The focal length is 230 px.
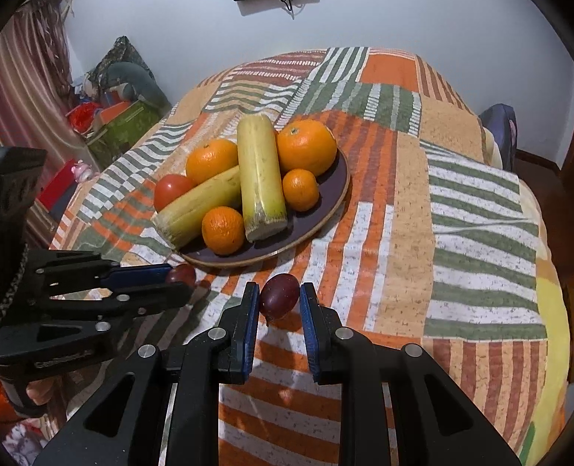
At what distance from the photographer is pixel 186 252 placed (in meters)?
0.18

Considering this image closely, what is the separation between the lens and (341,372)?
0.07 metres

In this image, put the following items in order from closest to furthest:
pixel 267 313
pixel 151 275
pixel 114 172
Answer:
pixel 267 313, pixel 151 275, pixel 114 172

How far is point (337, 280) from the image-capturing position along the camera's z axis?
15.0cm

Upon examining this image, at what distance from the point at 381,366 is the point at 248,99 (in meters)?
0.45

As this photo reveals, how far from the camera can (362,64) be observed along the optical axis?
37.7 cm

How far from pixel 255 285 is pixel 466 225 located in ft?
0.58

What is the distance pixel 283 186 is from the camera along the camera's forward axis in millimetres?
179

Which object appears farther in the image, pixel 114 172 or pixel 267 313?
pixel 114 172

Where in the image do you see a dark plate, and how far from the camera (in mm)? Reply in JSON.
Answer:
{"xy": [339, 197], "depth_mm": 175}

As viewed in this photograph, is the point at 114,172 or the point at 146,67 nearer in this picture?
the point at 114,172

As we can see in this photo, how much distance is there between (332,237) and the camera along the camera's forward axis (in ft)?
0.55

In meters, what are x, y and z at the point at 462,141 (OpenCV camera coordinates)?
(0.272, -0.141, 0.256)

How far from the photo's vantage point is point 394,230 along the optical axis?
0.532 ft

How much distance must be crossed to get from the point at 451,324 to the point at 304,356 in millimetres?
99

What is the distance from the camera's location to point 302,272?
15.8cm

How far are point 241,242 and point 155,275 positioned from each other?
2.78 inches

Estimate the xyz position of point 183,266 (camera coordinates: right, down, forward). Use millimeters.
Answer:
(-76, 25, 158)
